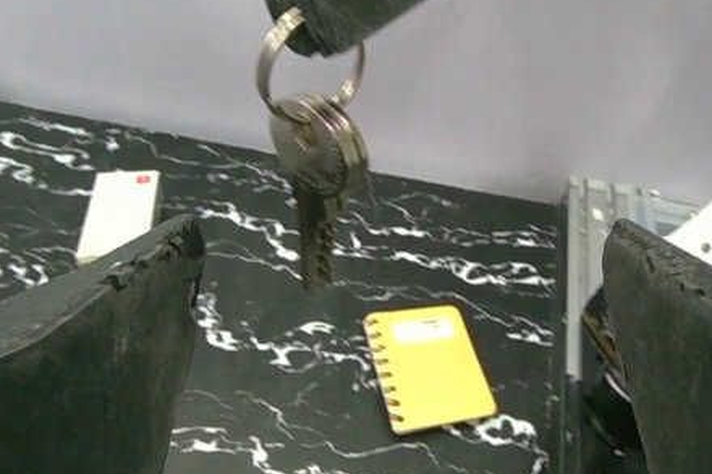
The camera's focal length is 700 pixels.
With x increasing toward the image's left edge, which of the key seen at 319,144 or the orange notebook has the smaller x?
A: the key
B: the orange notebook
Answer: B
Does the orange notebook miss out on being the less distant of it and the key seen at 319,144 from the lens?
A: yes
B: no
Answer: A
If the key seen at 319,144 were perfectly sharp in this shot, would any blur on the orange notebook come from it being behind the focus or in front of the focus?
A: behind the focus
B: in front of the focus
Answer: A
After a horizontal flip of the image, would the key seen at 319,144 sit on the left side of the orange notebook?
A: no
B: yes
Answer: A
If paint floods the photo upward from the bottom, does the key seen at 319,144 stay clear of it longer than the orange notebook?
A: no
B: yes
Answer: B
